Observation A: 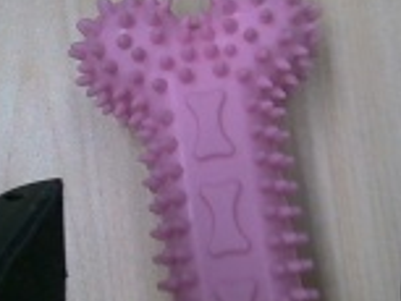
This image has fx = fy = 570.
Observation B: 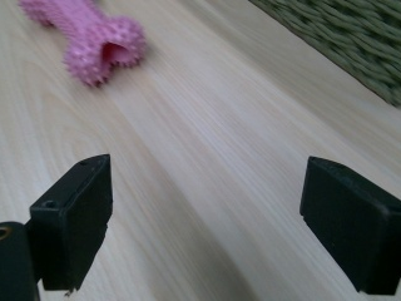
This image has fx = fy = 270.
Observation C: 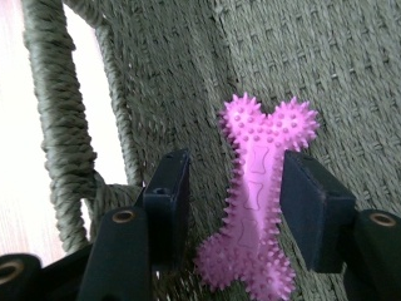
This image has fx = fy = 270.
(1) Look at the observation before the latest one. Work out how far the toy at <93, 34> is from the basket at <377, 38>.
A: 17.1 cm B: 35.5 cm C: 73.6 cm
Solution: A
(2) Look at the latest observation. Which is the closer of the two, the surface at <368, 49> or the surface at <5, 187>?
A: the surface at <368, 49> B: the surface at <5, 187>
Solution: A
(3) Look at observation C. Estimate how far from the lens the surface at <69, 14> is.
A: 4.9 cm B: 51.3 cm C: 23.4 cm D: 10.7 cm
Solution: C
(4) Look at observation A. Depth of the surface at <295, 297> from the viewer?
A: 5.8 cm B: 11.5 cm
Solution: B
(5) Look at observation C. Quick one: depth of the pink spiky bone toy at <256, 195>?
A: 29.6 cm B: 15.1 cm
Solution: B
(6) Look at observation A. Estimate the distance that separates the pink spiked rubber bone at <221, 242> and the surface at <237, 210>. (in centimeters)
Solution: 0.7 cm
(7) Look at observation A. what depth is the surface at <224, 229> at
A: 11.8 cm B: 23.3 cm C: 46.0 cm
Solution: A
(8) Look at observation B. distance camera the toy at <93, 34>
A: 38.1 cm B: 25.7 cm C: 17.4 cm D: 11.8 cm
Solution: C
